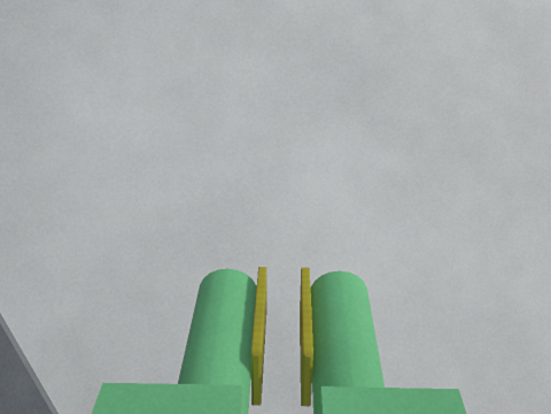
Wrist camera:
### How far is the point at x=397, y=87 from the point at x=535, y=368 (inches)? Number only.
4.8

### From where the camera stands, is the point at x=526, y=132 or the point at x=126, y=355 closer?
point at x=126, y=355

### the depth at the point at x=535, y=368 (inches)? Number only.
9.7

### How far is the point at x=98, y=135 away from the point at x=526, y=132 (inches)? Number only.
6.7

